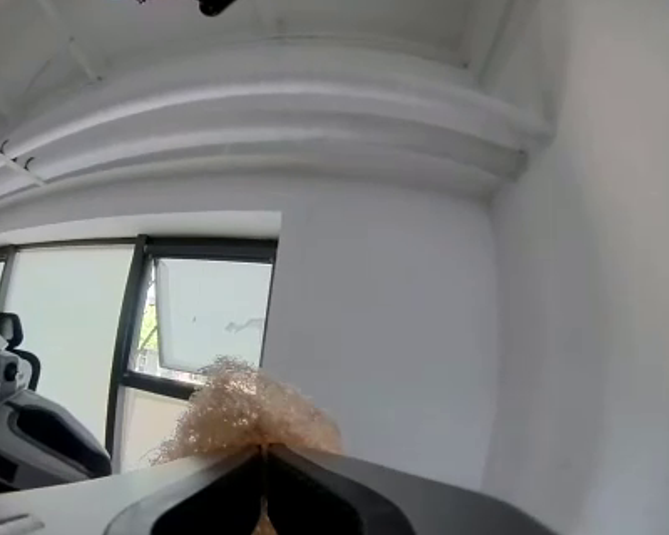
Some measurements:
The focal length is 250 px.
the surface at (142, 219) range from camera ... 120.8 centimeters.
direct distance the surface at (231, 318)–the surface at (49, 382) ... 159.3 centimeters.
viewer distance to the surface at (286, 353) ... 97.9 centimeters.
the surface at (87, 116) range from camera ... 78.0 centimeters.
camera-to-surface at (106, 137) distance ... 91.5 centimeters.
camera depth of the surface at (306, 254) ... 116.4 centimeters.
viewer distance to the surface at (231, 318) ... 133.5 centimeters.
